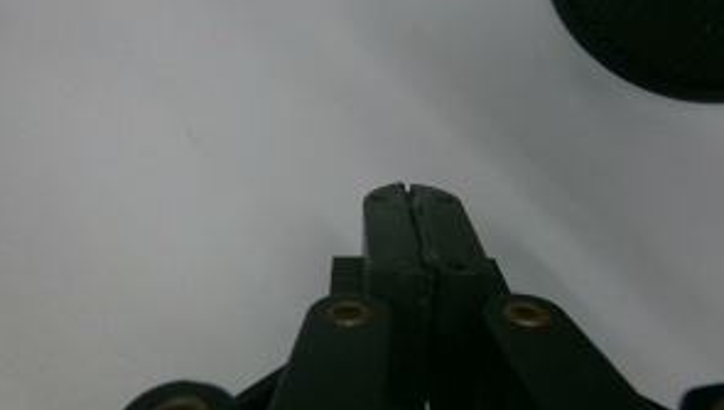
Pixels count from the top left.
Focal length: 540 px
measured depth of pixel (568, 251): 0.13 m.
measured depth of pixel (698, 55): 0.13 m.
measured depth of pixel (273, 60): 0.15 m.
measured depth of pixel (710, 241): 0.13 m.
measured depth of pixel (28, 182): 0.14 m.
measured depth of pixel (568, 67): 0.15 m.
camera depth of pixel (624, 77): 0.14 m.
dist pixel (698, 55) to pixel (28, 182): 0.18 m.
